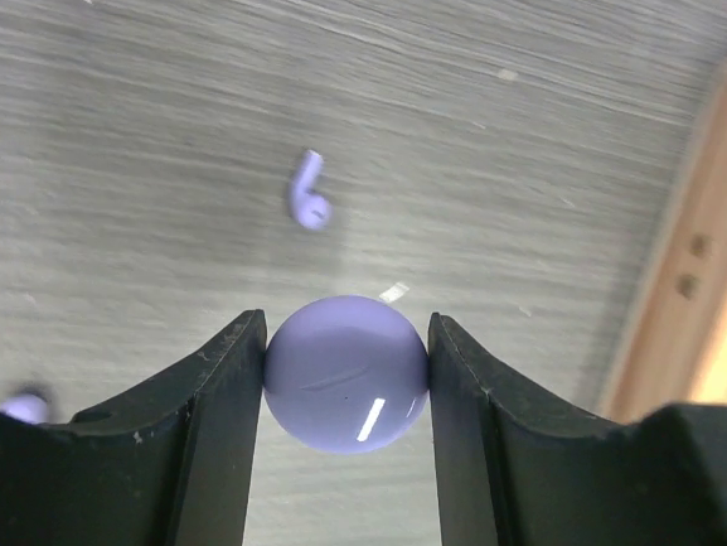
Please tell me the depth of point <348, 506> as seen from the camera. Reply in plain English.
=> Point <348, 506> has a depth from the camera of 10.4 inches.
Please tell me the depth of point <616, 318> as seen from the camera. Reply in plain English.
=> Point <616, 318> has a depth from the camera of 11.6 inches.
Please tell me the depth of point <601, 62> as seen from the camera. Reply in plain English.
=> Point <601, 62> has a depth from the camera of 9.9 inches.
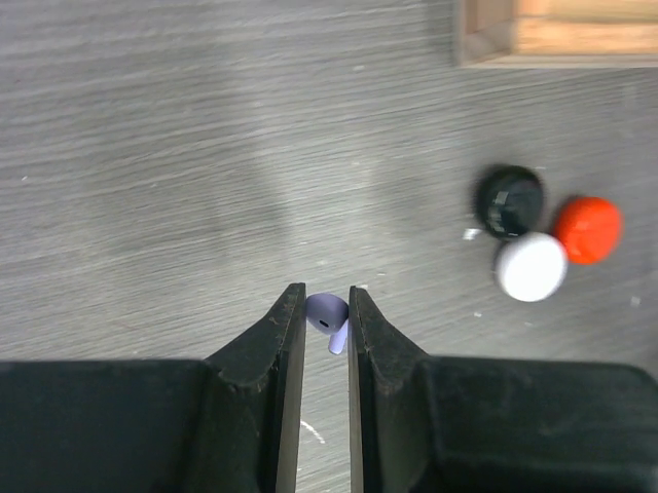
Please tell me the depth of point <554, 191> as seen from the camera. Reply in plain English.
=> Point <554, 191> has a depth from the camera of 11.2 inches.
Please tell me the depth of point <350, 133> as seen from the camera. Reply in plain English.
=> Point <350, 133> has a depth from the camera of 9.1 inches.
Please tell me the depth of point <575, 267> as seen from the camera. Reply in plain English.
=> Point <575, 267> has a depth from the camera of 12.2 inches.
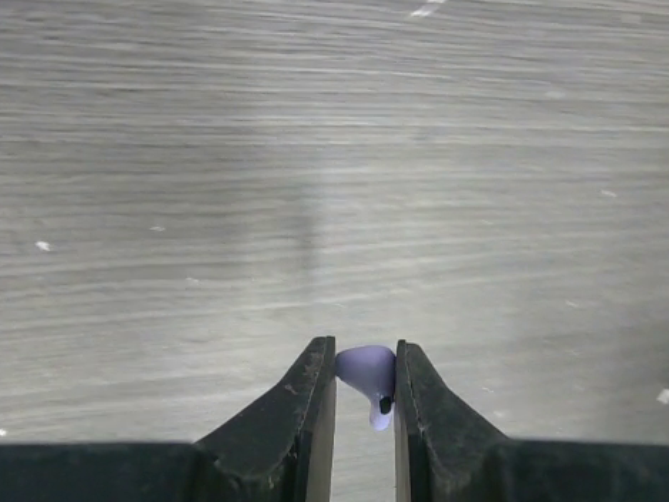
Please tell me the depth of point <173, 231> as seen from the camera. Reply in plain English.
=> Point <173, 231> has a depth from the camera of 7.8 inches.
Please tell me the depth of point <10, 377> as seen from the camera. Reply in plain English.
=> Point <10, 377> has a depth from the camera of 7.8 inches.
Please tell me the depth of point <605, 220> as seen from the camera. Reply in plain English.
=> Point <605, 220> has a depth from the camera of 9.6 inches.
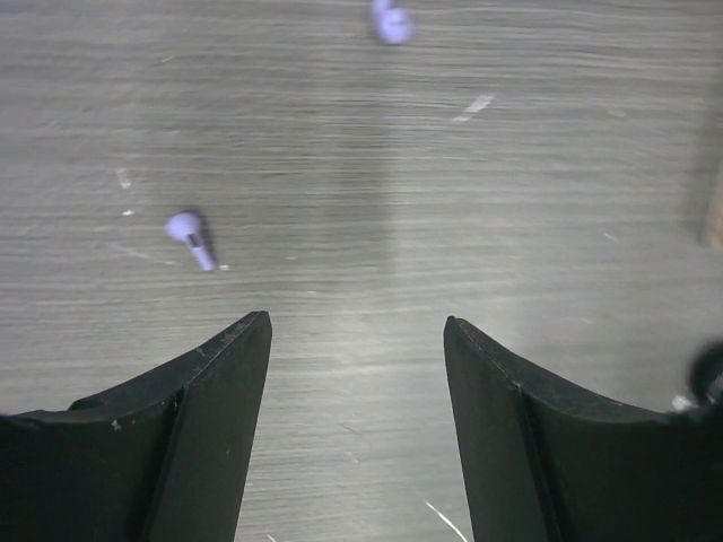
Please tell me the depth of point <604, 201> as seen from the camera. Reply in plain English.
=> Point <604, 201> has a depth from the camera of 10.1 inches.
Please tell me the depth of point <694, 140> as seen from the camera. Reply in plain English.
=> Point <694, 140> has a depth from the camera of 10.0 inches.
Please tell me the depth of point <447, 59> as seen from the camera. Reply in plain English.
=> Point <447, 59> has a depth from the camera of 9.0 inches.
